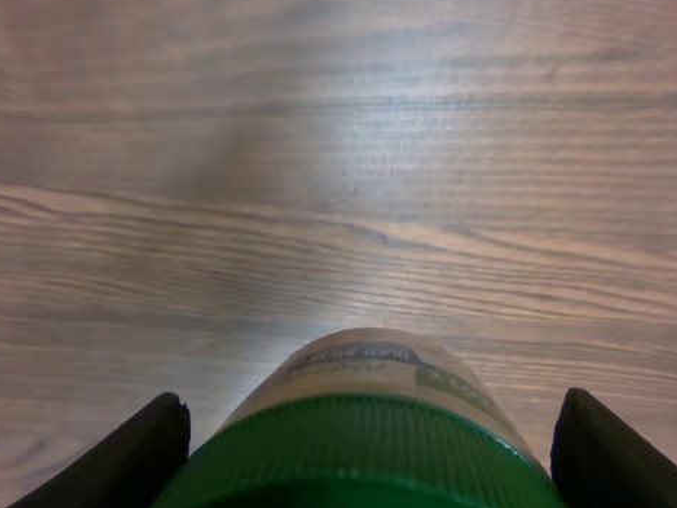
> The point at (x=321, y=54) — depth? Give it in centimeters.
26.6
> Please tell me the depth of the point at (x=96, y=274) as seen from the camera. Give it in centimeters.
28.7
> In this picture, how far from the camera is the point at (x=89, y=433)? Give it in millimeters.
311
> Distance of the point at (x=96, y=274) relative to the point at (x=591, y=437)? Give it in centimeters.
28.1
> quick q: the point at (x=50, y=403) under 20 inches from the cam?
Yep
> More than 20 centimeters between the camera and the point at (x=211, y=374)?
Yep
